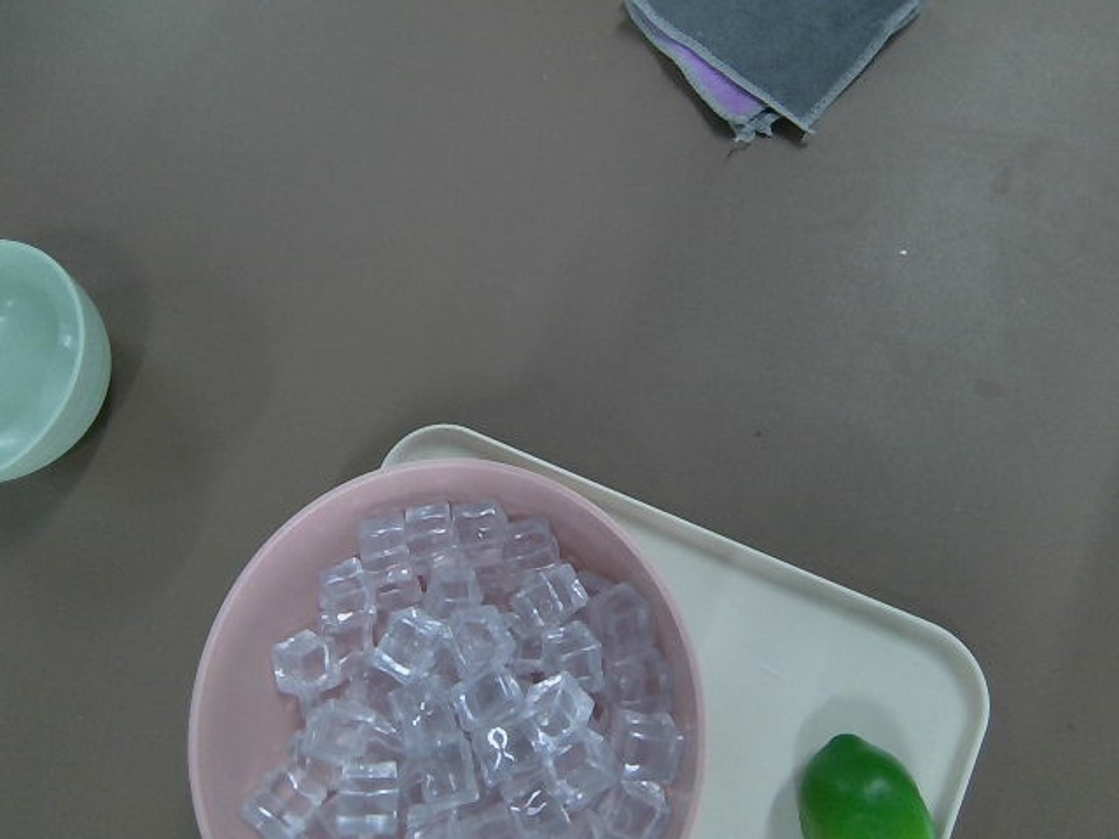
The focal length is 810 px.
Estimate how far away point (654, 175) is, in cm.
44.7
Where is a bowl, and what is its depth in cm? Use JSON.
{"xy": [56, 366], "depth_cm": 46.1}
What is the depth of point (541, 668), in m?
0.338
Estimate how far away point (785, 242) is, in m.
0.427
